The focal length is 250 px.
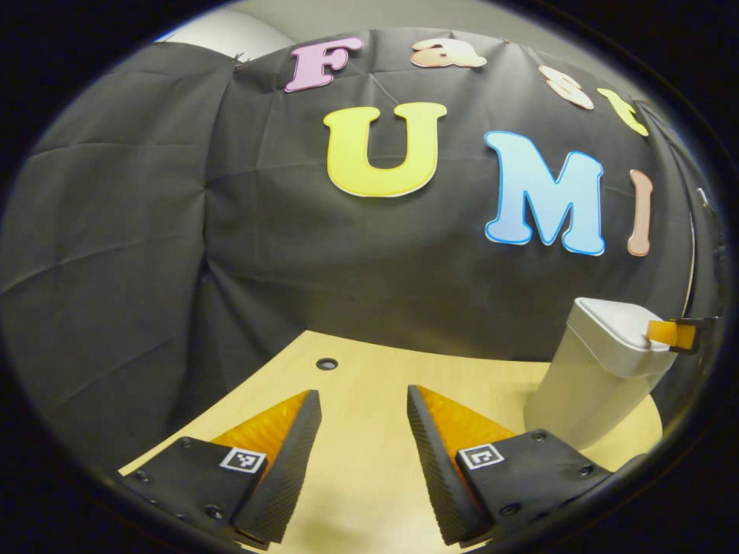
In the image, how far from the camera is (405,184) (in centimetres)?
58.0

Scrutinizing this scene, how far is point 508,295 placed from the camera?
1.876 ft

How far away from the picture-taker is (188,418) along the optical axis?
0.670 metres

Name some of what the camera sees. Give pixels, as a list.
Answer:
- bin [595, 377]

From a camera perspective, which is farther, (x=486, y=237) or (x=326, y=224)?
(x=326, y=224)

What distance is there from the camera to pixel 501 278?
564 mm

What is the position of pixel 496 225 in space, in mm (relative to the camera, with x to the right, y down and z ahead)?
(309, -144, 533)

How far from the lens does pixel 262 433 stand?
84mm

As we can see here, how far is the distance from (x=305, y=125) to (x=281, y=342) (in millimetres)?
836

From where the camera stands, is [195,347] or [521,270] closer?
[521,270]

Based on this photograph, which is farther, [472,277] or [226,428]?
[472,277]

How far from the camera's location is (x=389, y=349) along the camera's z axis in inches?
28.45

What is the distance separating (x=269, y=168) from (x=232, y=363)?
0.915 metres

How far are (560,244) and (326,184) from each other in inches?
26.06

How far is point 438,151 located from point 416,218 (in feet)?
0.705

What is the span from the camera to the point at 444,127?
514mm

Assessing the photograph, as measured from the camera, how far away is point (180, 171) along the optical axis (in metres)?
0.615

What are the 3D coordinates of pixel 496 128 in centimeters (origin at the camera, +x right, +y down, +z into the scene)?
(33.8, -44.8, 46.9)
